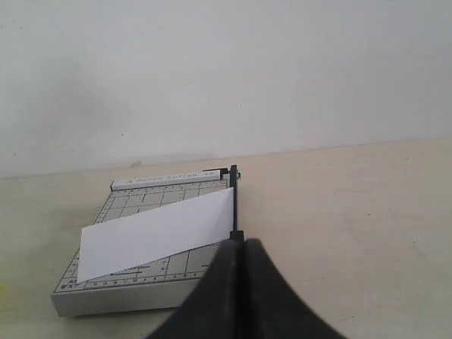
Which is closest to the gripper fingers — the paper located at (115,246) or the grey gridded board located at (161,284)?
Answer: grey gridded board
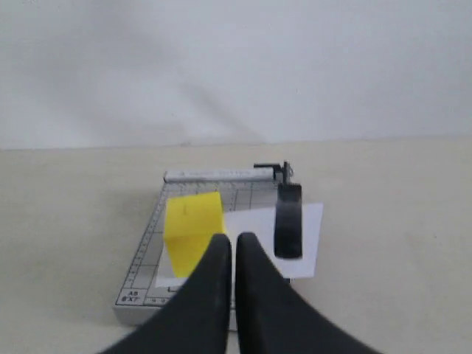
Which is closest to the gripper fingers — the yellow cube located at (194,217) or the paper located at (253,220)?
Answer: yellow cube
